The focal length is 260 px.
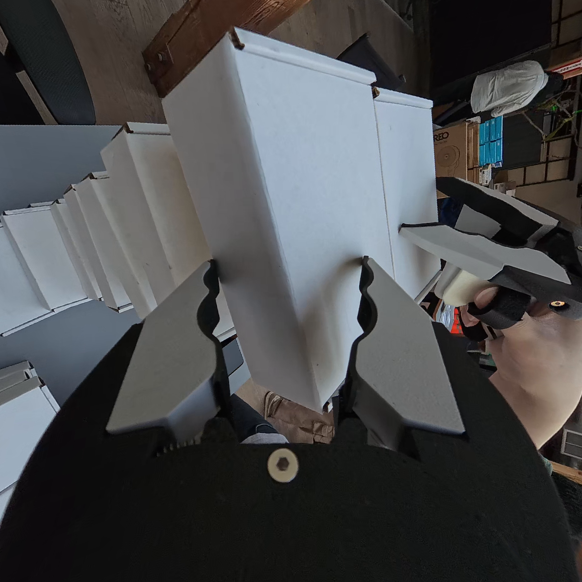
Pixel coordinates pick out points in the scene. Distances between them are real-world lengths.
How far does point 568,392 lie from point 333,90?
271 mm

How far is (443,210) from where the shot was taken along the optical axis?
141.2 centimetres

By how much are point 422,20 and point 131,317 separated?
21.081ft

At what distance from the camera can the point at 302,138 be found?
0.356 feet

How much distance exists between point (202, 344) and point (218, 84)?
8.9 cm

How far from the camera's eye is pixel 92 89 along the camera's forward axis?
1.071 metres

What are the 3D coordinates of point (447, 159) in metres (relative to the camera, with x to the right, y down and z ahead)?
(1.448, -1.228, 2.396)

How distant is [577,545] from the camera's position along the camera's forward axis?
153.15 inches

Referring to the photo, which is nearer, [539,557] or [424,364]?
[539,557]

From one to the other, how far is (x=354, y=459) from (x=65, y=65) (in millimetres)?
767

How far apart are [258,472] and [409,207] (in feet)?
0.650

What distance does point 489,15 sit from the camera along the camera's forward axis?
398.5 centimetres

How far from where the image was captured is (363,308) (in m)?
0.104

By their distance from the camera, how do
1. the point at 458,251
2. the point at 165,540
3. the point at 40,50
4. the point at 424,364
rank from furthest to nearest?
the point at 40,50 → the point at 458,251 → the point at 424,364 → the point at 165,540

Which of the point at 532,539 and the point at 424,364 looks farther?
the point at 424,364

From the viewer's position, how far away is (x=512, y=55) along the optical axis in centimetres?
418.0

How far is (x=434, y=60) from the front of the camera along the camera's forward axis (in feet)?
15.098

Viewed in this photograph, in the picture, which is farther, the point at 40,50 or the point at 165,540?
the point at 40,50

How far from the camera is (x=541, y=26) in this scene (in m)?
3.852

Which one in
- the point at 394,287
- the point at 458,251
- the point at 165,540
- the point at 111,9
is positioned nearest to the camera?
the point at 165,540

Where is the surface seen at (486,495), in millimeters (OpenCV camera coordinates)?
(37, 38, 50)

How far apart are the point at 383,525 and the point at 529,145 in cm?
613.8

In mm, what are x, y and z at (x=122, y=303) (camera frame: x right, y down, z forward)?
(-218, 16, 341)
